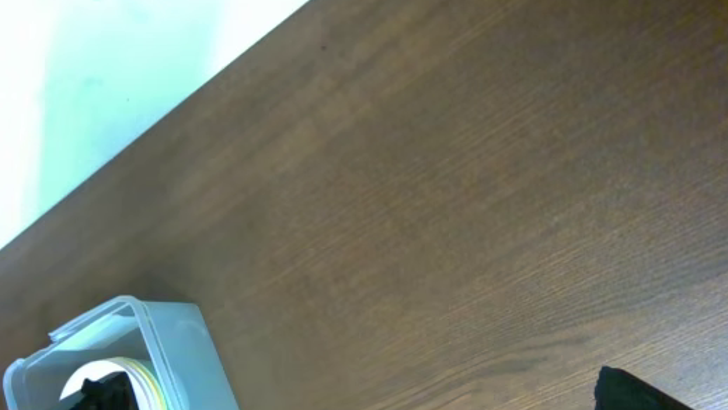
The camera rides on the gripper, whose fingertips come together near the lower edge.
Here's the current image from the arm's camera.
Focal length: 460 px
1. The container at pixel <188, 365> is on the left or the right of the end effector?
Left, no doubt.
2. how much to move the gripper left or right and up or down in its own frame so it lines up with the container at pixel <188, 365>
It's 6in left and 9in down.
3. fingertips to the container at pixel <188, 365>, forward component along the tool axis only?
The container at pixel <188, 365>: 10in.
